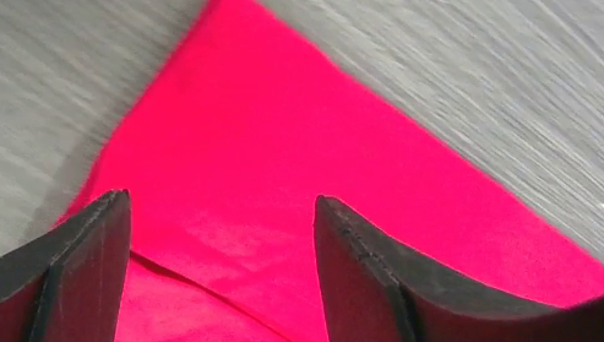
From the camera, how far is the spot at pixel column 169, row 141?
0.217 m
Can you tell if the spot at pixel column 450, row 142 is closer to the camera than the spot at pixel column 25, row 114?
No
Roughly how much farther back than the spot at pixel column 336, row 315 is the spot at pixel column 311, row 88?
0.108 m
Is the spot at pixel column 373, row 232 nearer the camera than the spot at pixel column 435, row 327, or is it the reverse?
The spot at pixel column 435, row 327
